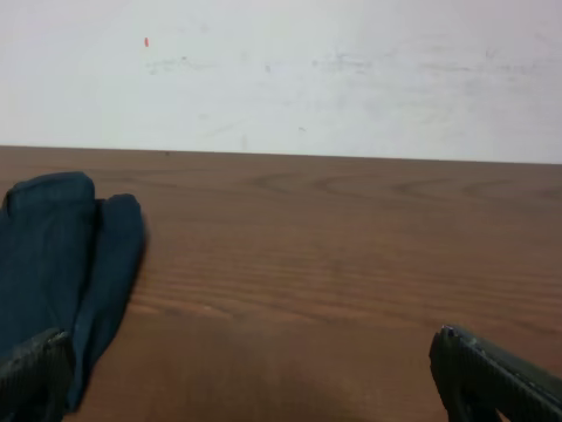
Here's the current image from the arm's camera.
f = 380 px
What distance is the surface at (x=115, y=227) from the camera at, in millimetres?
375 millimetres

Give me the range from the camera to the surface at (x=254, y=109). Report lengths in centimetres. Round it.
58 centimetres

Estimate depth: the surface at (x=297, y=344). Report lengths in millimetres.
301 millimetres

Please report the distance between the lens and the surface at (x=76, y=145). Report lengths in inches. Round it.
24 inches

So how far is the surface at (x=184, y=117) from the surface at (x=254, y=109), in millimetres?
111 millimetres

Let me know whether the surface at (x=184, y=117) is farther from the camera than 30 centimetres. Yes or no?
yes

